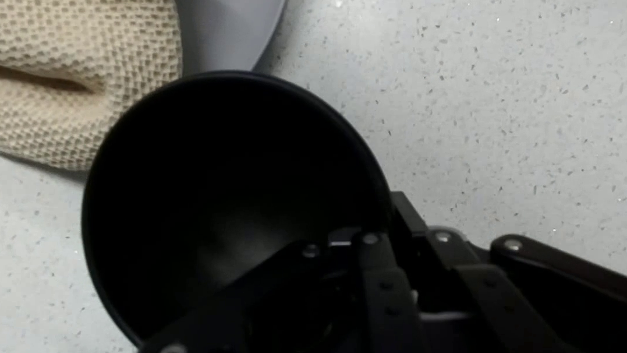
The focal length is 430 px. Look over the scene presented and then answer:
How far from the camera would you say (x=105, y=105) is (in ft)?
0.73

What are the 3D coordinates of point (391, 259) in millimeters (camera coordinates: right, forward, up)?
(22, 119, -23)

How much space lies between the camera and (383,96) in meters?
0.27

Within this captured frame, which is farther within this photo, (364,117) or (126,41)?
(364,117)

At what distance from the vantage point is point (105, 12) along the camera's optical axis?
0.21m

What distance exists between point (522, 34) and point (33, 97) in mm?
286

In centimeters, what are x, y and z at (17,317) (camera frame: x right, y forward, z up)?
(-19.1, 27.1, -9.1)

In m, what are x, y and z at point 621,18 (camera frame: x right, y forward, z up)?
(0.187, 0.265, 0.096)

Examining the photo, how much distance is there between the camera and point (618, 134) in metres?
0.27

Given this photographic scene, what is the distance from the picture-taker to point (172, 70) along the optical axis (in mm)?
224

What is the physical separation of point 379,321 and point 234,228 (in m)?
0.13

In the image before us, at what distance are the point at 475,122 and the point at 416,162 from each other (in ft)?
0.14

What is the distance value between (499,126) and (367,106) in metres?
0.08

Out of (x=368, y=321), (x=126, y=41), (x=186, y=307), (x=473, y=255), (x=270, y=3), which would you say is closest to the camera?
(x=368, y=321)

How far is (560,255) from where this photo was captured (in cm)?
12.0

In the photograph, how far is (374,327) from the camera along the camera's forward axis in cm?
8.5

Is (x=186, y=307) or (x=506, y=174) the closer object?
(x=186, y=307)

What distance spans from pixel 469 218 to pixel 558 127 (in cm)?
7.8

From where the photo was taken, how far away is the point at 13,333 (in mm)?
272

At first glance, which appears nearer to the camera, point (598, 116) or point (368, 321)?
point (368, 321)

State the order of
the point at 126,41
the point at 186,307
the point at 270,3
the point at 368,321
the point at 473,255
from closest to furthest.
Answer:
the point at 368,321 → the point at 473,255 → the point at 186,307 → the point at 126,41 → the point at 270,3

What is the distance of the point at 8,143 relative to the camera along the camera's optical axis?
0.23m

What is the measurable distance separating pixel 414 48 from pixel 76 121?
0.647 feet
